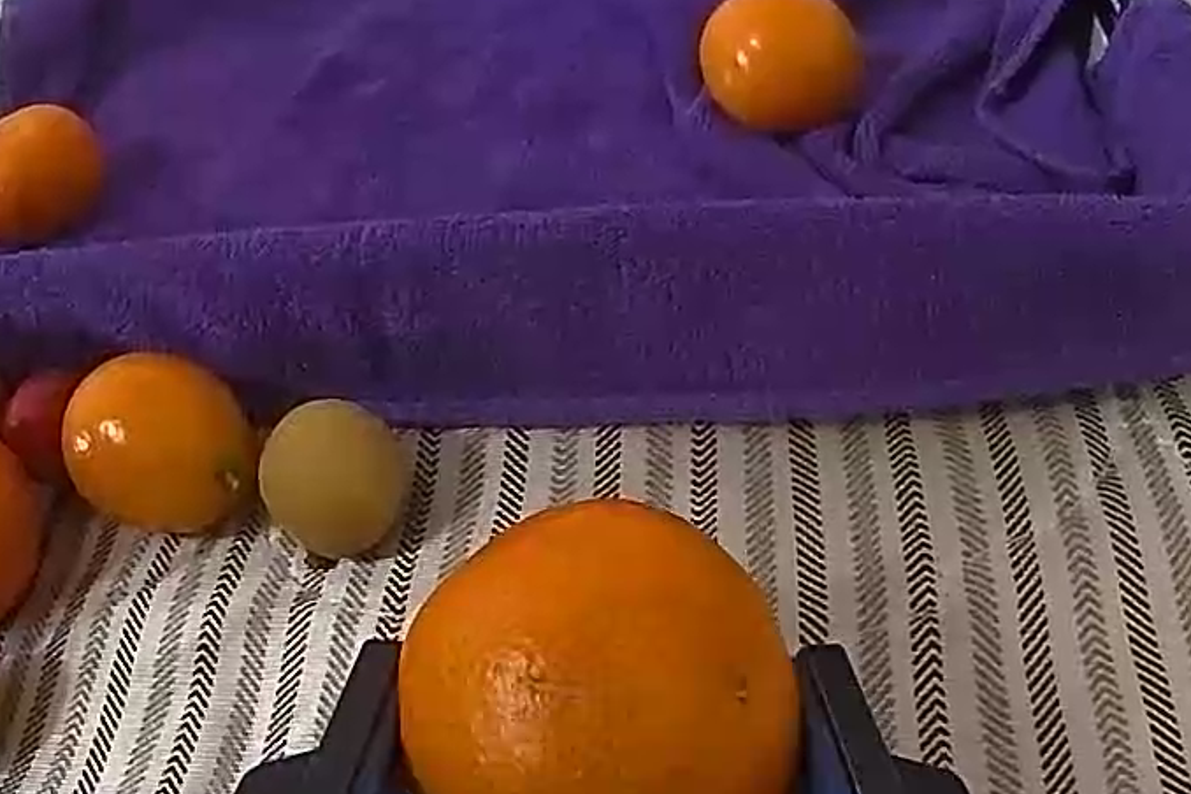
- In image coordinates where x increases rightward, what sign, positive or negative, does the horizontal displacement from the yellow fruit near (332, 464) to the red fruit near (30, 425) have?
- Negative.
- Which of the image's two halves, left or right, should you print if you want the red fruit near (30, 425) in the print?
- Left.
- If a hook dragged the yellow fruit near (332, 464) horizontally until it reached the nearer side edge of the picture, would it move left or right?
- Left.
